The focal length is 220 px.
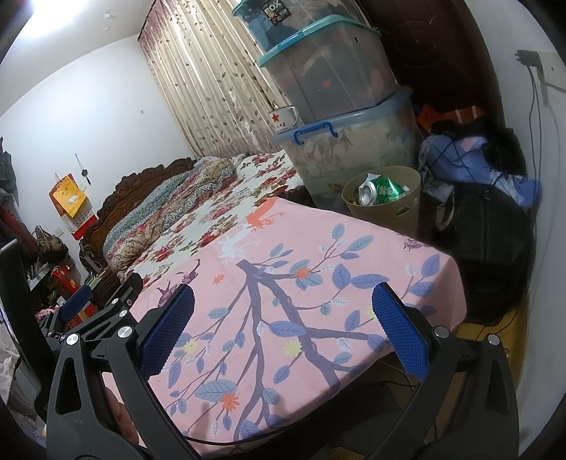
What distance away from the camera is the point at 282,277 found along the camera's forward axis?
14.84 inches

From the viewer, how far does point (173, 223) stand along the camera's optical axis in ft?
5.027

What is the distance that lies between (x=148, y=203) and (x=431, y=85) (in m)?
2.611

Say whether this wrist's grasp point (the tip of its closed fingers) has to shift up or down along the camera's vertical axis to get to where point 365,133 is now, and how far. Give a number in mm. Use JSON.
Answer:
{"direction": "up", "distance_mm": 304}

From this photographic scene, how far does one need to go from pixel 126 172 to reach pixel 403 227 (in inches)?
104.88

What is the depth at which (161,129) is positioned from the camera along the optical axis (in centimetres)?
222.7

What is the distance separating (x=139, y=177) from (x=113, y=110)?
3.195 feet

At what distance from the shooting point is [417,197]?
448 mm

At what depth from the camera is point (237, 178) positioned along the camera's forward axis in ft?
5.737

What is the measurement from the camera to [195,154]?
8.332 feet

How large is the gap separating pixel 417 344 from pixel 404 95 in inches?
33.87

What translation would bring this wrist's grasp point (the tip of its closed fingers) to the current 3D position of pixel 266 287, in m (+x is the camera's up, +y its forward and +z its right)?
(-0.067, 0.242, -0.028)

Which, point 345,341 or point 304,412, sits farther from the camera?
point 345,341

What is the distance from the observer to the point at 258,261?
45.7 cm

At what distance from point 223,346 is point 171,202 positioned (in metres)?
1.865

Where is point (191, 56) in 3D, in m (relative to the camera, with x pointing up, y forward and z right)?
(1.628, 1.461, -0.857)

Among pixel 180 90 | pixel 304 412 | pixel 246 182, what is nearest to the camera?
pixel 304 412

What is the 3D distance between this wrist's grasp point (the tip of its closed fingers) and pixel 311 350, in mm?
158

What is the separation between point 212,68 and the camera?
57.57 inches

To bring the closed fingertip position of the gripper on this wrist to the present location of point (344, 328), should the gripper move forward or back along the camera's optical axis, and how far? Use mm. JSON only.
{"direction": "forward", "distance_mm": 112}

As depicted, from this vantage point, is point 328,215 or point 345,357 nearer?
point 345,357

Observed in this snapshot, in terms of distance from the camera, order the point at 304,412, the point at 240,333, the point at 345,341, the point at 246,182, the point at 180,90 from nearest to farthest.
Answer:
1. the point at 304,412
2. the point at 345,341
3. the point at 240,333
4. the point at 246,182
5. the point at 180,90

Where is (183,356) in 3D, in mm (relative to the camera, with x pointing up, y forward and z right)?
(-218, 296, -168)

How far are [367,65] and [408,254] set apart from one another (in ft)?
1.945

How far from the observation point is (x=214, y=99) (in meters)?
1.686

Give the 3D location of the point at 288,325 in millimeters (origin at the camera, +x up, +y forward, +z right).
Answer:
(-136, 283, 8)

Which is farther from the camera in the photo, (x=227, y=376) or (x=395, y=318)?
(x=227, y=376)
